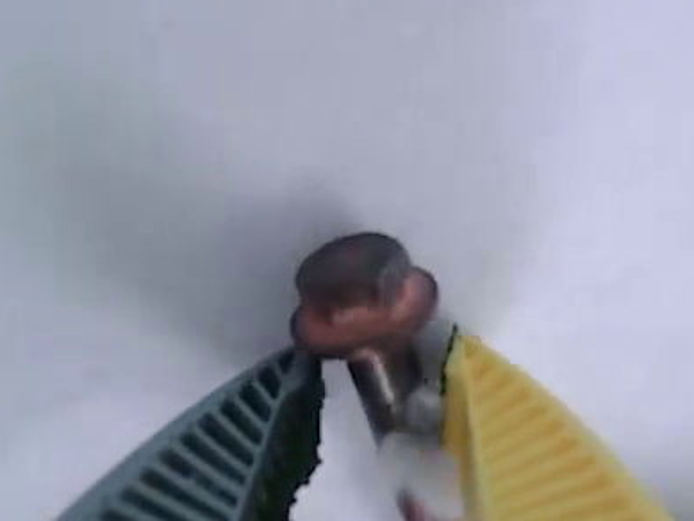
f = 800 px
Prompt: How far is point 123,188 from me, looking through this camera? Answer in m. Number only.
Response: 0.124

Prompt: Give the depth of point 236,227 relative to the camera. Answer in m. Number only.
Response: 0.128

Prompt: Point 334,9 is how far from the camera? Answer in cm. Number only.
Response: 11.9

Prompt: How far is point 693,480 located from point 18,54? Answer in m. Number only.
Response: 0.138

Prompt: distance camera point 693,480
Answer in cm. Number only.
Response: 15.3

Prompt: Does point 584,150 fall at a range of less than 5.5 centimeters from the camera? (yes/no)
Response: no

